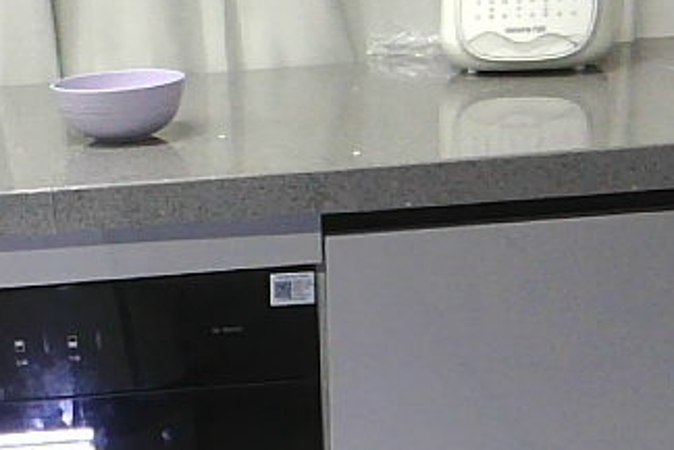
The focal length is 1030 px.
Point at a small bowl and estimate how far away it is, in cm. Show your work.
Position in the image: (115, 105)
Edges: (59, 105), (177, 105)
Size in pixels = 177 - 59 = 118 px
Real size ≈ 11.3 cm
Depth = focal length · real size / size in pixels = 1030 · 11.3 / 118 = 98.6 cm
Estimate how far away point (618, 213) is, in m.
0.885
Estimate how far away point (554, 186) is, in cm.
86.6
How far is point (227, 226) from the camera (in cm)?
88.4
